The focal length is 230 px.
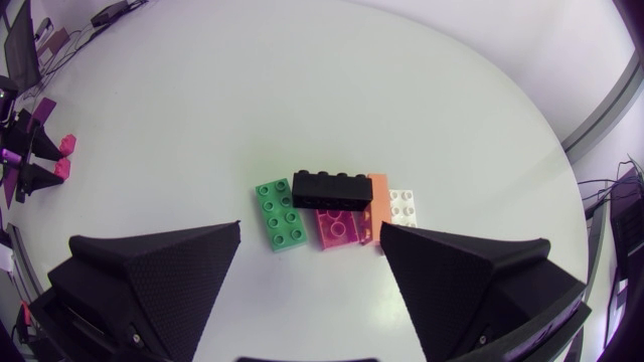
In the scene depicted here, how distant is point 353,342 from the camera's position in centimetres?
16.3

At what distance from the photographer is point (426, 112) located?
298 mm

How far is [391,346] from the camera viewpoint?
161mm

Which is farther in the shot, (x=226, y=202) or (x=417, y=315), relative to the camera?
(x=226, y=202)

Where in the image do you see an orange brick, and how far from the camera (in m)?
(379,202), 0.198 m

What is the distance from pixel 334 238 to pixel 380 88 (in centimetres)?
22.8

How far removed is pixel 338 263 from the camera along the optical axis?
0.199 meters

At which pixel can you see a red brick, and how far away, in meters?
(339, 228), 0.197 meters

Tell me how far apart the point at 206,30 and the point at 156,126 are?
26.4 centimetres

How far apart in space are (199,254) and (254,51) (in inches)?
14.08

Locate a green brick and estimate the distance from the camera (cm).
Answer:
[280,213], 20.0 cm

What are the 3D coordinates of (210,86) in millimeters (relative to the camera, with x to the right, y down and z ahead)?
(-150, -121, 297)

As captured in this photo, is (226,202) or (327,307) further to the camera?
(226,202)

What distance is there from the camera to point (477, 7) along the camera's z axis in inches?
13.79

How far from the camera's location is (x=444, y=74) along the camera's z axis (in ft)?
1.154

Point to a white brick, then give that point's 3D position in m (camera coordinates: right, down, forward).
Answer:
(405,205), at (0.090, 0.036, 0.211)

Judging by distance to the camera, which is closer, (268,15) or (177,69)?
(177,69)

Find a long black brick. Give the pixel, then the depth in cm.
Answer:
(332, 188), 17.4 cm

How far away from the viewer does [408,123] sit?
0.284m

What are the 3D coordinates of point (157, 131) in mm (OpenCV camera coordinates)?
(-212, -52, 257)

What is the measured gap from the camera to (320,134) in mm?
265

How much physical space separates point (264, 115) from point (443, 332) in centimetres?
27.4
